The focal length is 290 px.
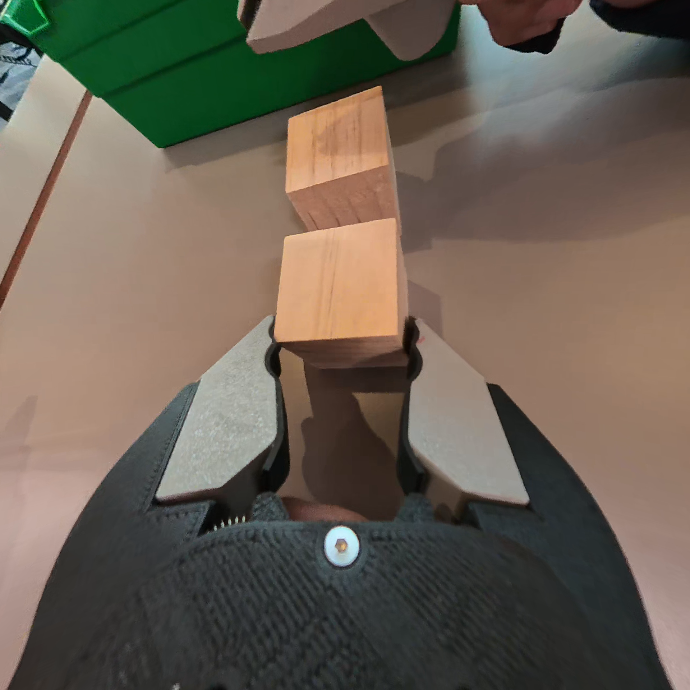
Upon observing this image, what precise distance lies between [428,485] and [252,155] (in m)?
0.266

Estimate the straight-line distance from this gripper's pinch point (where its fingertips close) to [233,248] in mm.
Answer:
113

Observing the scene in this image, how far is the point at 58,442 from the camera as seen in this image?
204 mm

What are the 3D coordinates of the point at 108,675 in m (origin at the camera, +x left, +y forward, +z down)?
(0.030, 0.037, 0.043)

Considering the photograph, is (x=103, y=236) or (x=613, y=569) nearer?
(x=613, y=569)

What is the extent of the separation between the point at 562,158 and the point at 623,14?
64mm

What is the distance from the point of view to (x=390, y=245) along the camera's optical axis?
115 mm

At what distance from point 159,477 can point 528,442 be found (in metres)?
0.088

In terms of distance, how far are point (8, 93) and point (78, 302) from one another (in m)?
4.426

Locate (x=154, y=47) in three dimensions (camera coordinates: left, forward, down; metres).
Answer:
(0.128, 0.194, -0.200)

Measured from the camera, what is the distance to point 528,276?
145mm

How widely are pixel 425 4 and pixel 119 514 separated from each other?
0.183m

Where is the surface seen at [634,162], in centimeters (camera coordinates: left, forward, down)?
(-14.5, 14.5, -9.2)

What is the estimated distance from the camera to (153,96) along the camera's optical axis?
0.741ft

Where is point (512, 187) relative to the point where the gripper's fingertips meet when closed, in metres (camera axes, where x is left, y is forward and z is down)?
(-0.093, 0.008, -0.073)

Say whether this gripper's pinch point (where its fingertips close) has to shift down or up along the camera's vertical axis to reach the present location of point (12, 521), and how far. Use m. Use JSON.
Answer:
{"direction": "down", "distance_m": 0.134}

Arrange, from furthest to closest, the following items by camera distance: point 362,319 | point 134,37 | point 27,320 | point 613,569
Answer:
point 27,320
point 134,37
point 362,319
point 613,569

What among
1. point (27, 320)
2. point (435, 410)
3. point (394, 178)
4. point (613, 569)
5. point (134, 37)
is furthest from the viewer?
point (27, 320)

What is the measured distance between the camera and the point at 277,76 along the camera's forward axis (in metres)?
0.213

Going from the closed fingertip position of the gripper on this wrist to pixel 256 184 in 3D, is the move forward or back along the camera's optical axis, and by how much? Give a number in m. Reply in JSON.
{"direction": "forward", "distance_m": 0.069}

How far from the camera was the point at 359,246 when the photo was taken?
11.9 centimetres

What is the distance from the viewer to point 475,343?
143 millimetres

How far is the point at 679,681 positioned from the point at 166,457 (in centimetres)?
17.4

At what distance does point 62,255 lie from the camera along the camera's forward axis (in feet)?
0.890

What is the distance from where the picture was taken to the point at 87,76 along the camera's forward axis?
211mm

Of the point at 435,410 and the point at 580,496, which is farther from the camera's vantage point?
the point at 435,410

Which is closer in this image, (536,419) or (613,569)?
(613,569)
